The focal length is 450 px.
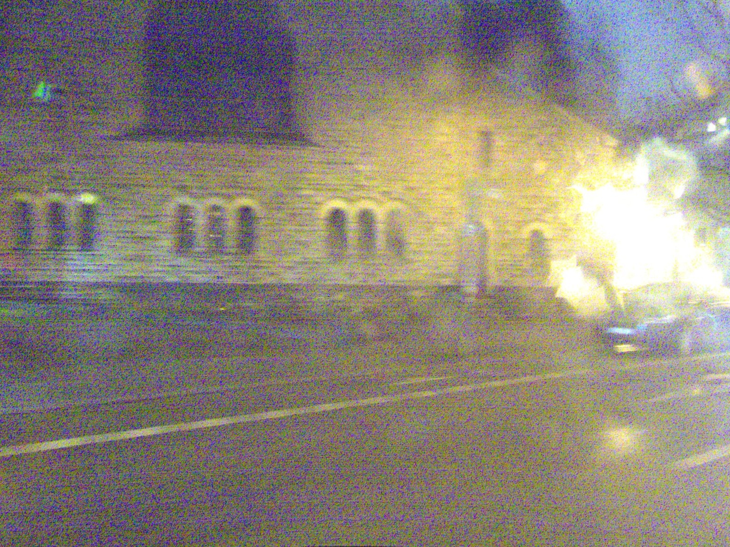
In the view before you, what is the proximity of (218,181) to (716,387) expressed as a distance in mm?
14327

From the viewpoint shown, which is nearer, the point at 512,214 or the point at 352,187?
the point at 352,187

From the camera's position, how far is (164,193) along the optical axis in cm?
1537

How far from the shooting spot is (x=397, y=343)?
9.96m

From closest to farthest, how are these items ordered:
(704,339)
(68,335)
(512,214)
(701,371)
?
(701,371) → (68,335) → (704,339) → (512,214)

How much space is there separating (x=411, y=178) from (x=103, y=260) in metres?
11.0

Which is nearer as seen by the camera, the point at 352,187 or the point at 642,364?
the point at 642,364

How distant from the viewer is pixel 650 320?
981 centimetres

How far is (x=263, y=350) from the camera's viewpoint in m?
8.90

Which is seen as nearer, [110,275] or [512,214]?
[110,275]

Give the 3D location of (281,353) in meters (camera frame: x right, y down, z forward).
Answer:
(-1.61, 1.48, 8.63)

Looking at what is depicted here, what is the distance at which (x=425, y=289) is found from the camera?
1610 cm

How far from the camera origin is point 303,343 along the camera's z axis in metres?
9.99

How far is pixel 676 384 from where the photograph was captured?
267 inches

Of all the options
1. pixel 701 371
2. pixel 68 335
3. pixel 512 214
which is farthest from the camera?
pixel 512 214

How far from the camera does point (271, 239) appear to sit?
1568cm

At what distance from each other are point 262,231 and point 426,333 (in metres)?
7.24

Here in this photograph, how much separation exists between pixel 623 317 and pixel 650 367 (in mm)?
2249

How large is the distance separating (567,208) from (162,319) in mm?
15201

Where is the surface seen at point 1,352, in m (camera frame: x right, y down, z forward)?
(-5.89, 1.22, 7.13)

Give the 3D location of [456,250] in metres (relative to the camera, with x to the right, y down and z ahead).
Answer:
(3.60, -0.88, 17.84)

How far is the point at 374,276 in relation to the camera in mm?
16044

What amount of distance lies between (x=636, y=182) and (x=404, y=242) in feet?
152
